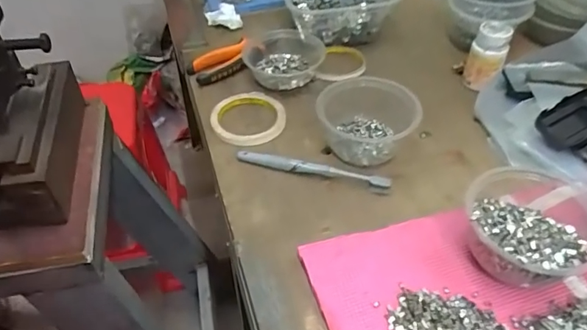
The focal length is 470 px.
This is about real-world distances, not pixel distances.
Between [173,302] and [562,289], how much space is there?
2.998 feet

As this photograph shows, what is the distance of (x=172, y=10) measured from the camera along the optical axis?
0.953 m

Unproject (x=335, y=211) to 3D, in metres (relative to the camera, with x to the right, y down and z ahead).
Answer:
(0.044, 0.050, 0.506)

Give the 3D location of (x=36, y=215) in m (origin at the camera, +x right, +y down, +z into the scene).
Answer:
(-0.298, 0.059, 0.520)

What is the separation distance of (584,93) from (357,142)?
283 millimetres

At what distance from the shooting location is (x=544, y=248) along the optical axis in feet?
1.330

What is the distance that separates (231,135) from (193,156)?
3.177 feet

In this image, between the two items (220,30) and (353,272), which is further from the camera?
(220,30)

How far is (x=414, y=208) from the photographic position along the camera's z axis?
51.5cm

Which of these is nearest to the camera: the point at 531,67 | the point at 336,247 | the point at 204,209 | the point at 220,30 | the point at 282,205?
the point at 336,247

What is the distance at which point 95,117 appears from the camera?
67.6 centimetres

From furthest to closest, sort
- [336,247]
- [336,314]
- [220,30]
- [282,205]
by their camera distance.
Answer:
[220,30] → [282,205] → [336,247] → [336,314]

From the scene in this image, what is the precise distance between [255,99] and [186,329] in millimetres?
652

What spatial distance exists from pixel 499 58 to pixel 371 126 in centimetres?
19.0

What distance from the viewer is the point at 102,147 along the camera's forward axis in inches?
26.11

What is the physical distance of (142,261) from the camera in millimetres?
1088

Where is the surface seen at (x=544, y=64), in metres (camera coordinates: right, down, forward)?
(0.337, -0.135, 0.665)

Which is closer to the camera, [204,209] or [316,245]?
[316,245]

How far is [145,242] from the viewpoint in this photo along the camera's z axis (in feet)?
3.156

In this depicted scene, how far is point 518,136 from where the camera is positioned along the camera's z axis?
583mm

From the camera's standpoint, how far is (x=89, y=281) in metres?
0.545

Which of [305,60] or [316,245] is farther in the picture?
[305,60]

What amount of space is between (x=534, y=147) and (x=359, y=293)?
0.294 meters
